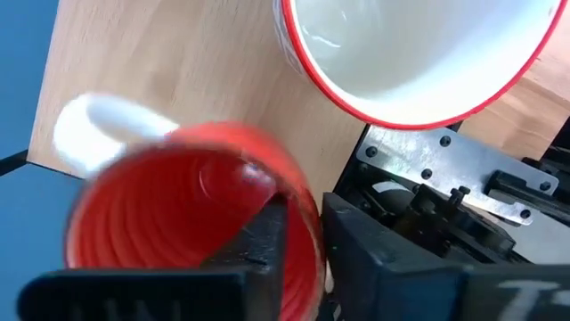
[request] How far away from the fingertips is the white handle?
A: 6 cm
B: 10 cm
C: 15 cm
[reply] C
